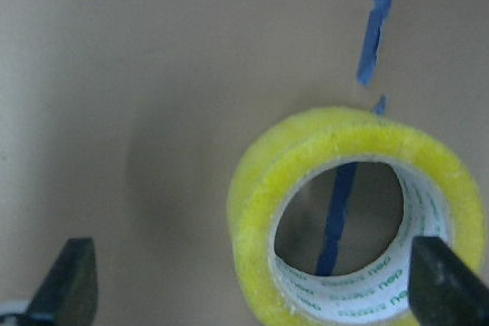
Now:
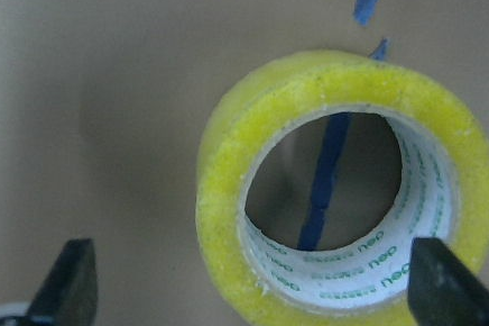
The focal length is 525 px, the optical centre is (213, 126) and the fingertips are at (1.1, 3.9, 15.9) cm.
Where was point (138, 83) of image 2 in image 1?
[176, 139]
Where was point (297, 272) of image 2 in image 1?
[317, 295]
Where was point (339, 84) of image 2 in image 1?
[350, 140]
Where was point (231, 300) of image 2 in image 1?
[264, 320]
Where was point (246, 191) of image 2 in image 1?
[275, 228]
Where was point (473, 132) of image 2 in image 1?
[461, 174]
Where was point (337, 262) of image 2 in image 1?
[350, 285]
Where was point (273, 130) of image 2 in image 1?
[296, 178]
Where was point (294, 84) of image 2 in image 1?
[313, 141]
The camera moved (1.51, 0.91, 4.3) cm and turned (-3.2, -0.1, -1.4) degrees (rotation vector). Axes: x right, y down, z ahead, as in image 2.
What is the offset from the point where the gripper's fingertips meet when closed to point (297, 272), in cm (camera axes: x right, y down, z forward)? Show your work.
Same point in image 1: (317, 295)
Lens distortion: small, but the shift is too small to rely on once the turn is undone
Depth ≈ 22.2 cm
Right of the camera = (x - centre x) * depth / focal length = (297 - 213) * 22.2 / 525 = 3.6 cm
Down from the camera = (y - centre y) * depth / focal length = (272 - 126) * 22.2 / 525 = 6.2 cm
From the fingertips = (right, down, depth) - fingertips = (3.6, 6.2, 22.2) - (1.1, 3.9, 15.9) = (2.5, 2.3, 6.3) cm
Between the fingers? no
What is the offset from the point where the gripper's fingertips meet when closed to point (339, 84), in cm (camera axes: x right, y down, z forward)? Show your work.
Same point in image 1: (350, 140)
Lens distortion: small
Without the rotation = (350, 140) rotated by (3.2, 0.1, 1.4) degrees = (351, 114)
Disparity in y = 114 - 84 = 30 px
Pixels from centre = 114 - 126 = -12 px
Depth = (focal length * move down - pixels from centre * move ahead) / disparity = (525 * 0.91 - (-12) * 4.3) / 30 = (477.75 - (-51.6)) / 30 = 529.35 / 30 = 17.6 cm
Right of the camera = (x - centre x) * depth / focal length = (339 - 213) * 17.6 / 525 = 4.2 cm
Down from the camera = (y - centre y) * depth / focal length = (84 - 126) * 17.6 / 525 = -1.4 cm
From the fingertips = (right, down, depth) - fingertips = (4.2, -1.4, 17.6) - (1.1, 3.9, 15.9) = (3.1, -5.3, 1.7) cm
Between the fingers? no
